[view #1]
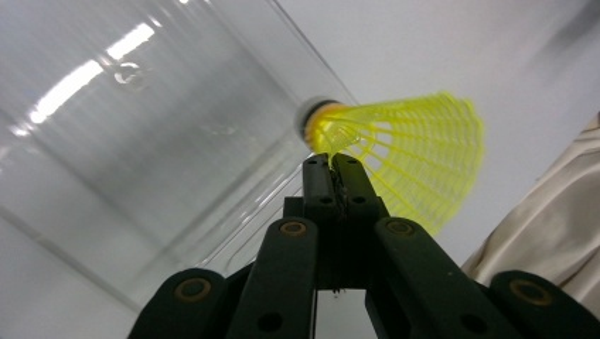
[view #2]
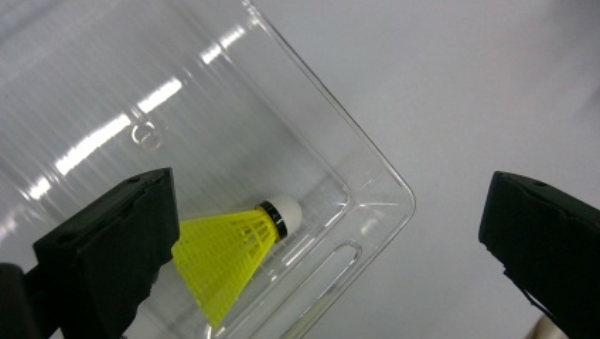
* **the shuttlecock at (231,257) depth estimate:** 17.7 cm
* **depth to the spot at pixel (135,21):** 19.3 cm
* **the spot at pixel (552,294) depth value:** 6.9 cm
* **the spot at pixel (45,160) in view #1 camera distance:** 19.3 cm
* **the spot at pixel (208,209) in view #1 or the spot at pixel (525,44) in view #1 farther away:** The spot at pixel (525,44) in view #1
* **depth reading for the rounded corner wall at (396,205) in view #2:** 23.0 cm
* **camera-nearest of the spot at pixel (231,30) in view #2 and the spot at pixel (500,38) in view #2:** The spot at pixel (231,30) in view #2
